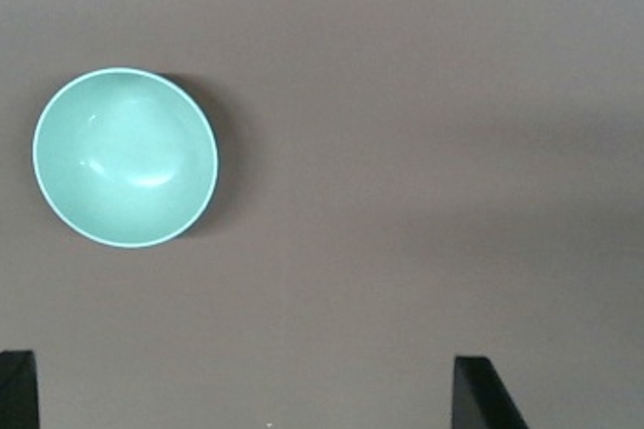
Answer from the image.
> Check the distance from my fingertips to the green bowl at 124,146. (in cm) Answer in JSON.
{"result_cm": 41.9}
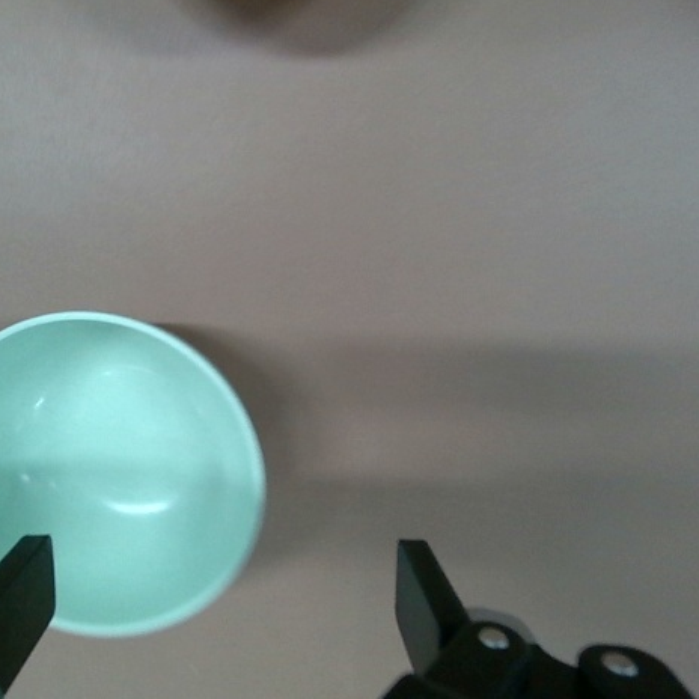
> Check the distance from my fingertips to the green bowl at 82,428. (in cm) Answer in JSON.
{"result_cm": 13.9}
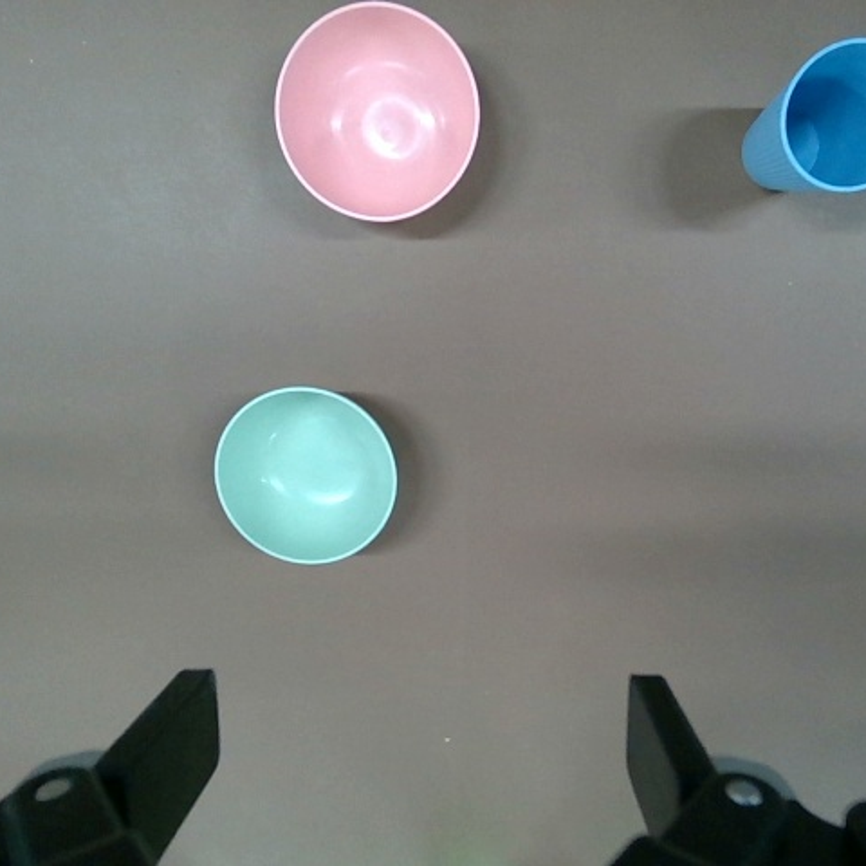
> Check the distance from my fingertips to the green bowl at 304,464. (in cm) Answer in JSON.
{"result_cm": 42.0}
